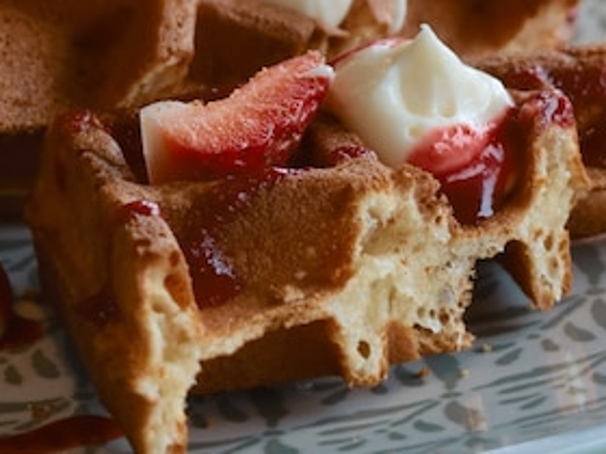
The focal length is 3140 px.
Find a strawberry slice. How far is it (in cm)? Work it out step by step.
Location: (236, 124)
Opposite edges: (146, 163), (330, 83)
Size in pixels = sqrt((330 - 146)^2 + (163 - 83)^2) = 201 px
Actual size: about 2.9 cm
Depth = focal length * actual size / size in pixels = 3140 * 2.9 / 201 = 45.3 cm
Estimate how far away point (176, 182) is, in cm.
45.7
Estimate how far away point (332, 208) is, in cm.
44.9
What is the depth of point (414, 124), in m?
0.465
